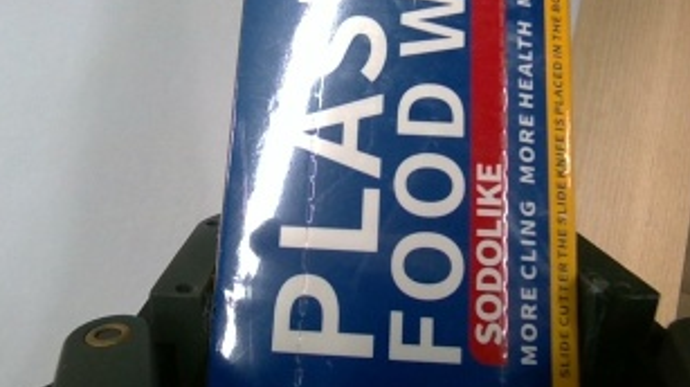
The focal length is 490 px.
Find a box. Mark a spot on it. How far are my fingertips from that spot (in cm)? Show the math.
Where the fingertips would meet: at (371, 247), depth ≈ 11.2 cm
Box: at (396, 376), depth ≈ 7.2 cm
Ahead = object depth − fingertip depth = 7.2 − 11.2 = -4.0 cm
Right of the fingertips ≈ 0.0 cm
Down from the fingertips ≈ 1.8 cm
Total distance = √(ahead² + right² + down²) = √((-4.0)² + 0.0² + 1.8²) = 4.4 cm
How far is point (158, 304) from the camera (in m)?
0.08
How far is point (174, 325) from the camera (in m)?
0.08
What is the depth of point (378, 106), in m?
0.08
